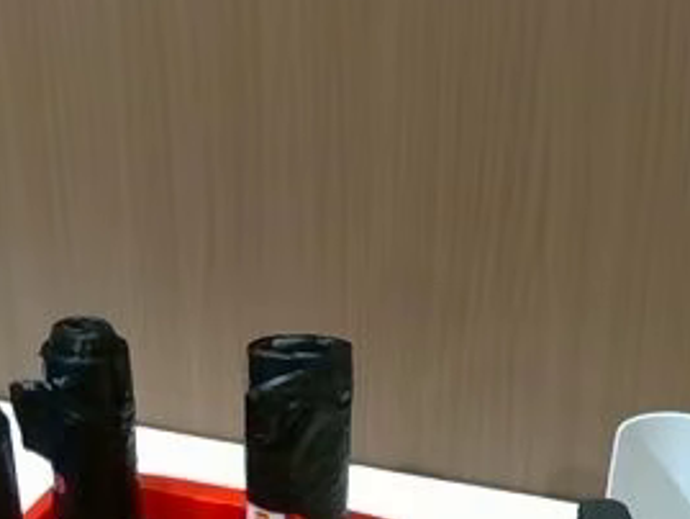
If I drew a straight line from the point at column 157, row 512 to the point at column 375, row 132, how long would it be? (in mm)
Answer:
241 millimeters
what is distance of the point at column 375, row 132 to the camera
(in mm)
Answer:
584 millimeters
Looking at this photo, what's the depth of the point at column 157, row 512? (in mm)
Answer:
502 millimeters
How far off is the point at column 501, row 199 from whoever took this picture? (in mm)
Answer:
575 millimeters
quick q: the point at column 329, row 98 under 380 millimeters from the cam? Reply YES or NO.
Answer:
NO
How far does the camera sit from the point at column 191, row 1? (in mm)
Answer:
592 millimeters
